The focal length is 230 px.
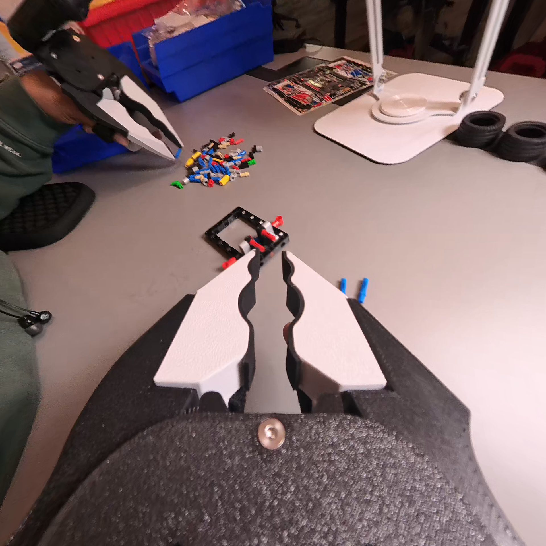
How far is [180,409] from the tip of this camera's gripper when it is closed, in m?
0.11

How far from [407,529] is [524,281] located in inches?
9.16

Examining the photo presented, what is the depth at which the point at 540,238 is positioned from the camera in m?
0.20

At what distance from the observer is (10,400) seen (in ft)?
0.64

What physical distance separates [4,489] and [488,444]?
336 mm

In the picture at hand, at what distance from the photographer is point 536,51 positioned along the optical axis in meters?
1.24

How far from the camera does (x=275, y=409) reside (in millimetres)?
167

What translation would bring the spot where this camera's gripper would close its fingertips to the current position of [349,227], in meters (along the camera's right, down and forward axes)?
(0.081, -0.034, 0.093)

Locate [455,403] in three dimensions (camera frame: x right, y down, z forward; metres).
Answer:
(0.118, 0.085, 0.148)

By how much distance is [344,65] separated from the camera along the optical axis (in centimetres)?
47.7

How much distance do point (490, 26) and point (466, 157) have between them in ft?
0.38

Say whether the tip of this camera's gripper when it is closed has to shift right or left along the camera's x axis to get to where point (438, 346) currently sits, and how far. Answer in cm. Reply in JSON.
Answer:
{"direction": "right", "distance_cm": 12.2}

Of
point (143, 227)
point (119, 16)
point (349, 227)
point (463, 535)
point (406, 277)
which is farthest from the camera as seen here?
point (119, 16)

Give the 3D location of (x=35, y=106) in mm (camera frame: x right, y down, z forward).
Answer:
(-315, -221, 304)

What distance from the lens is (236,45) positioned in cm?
51.0

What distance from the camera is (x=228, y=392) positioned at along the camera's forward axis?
7.1 cm

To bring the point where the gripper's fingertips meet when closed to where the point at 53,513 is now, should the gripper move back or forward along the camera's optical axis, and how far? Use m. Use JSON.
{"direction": "back", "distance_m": 0.111}

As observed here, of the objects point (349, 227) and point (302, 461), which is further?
point (349, 227)

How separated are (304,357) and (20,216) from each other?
1.618 ft

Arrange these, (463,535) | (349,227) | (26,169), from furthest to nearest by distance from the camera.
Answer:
(26,169), (349,227), (463,535)

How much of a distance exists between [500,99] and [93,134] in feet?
2.07

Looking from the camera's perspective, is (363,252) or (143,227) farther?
(143,227)

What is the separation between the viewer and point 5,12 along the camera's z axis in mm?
713

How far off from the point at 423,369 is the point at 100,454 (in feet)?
0.27

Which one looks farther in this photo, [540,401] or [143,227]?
[143,227]

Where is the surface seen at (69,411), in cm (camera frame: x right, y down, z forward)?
(-17.1, 11.6, 19.3)

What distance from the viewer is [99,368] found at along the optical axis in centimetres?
20.9
